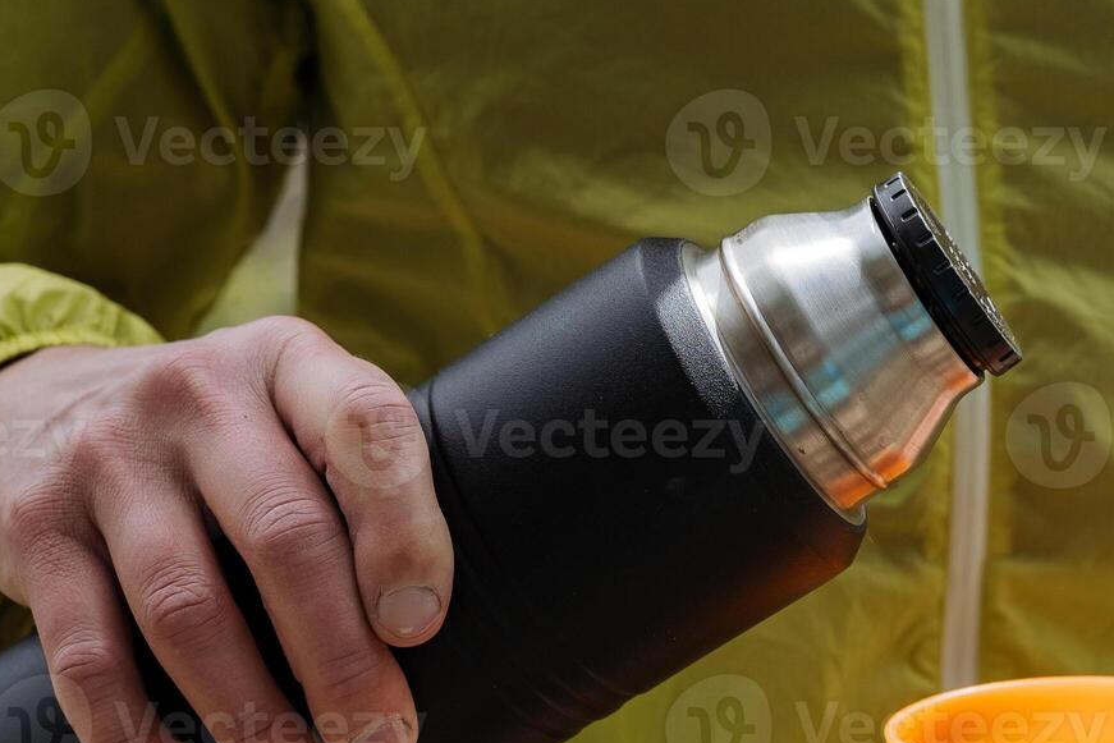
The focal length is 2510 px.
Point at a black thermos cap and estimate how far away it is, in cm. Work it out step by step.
Pixel: (943, 278)
Opposite edges: (883, 184), (1003, 372)
Span in the image = √((1003 - 883)² + (372 - 184)²) = 223 px
Physical span ≈ 4.8 cm
Depth = focal length × physical span / span in the image = 2510 × 4.8 / 223 = 54.0 cm
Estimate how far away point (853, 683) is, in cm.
68.6
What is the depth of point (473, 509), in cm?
54.5
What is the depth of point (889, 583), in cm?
67.9
